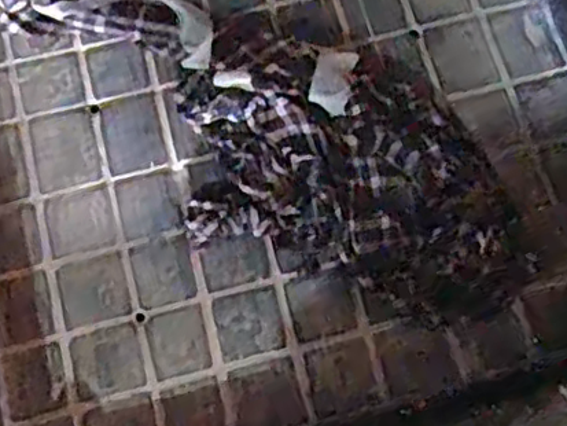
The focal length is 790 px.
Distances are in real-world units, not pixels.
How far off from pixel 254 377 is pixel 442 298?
159mm

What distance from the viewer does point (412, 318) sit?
628 millimetres

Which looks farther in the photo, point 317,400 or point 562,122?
point 562,122

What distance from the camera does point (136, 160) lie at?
2.174 ft

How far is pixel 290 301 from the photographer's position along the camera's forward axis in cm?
63.2

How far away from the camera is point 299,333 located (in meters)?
0.627

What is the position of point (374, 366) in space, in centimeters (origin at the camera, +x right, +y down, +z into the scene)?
(7.0, 11.7, 62.2)

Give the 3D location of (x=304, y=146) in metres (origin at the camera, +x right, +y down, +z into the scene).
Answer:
(0.016, -0.054, 0.634)

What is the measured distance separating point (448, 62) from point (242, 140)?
0.647ft

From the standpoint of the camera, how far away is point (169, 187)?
2.149ft

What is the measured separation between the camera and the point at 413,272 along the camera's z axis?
0.630m

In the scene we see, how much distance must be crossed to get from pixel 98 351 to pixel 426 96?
33.9cm

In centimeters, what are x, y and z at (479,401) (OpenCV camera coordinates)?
(15.0, 14.4, 62.0)

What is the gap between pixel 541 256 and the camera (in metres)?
0.641

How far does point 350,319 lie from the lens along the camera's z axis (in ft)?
2.056

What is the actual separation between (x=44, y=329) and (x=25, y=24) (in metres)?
0.265

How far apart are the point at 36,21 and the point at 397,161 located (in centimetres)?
33.5

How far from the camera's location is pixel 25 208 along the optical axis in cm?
64.4

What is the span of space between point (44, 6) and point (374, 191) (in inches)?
12.82
